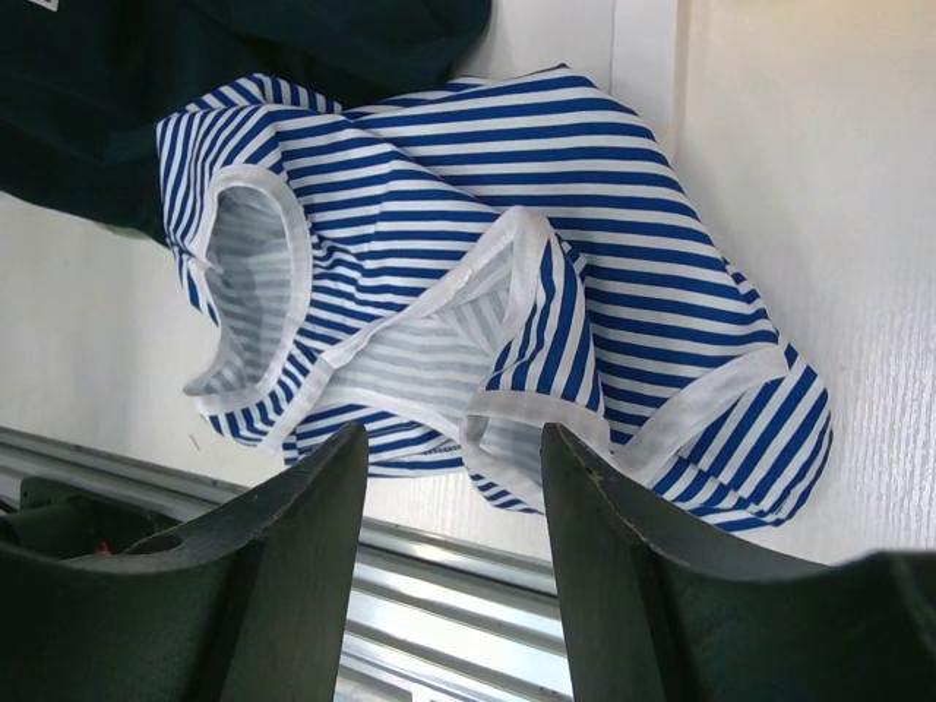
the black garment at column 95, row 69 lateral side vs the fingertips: Left.
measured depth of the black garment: 13.9 in.
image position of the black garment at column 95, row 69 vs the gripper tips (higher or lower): Higher.
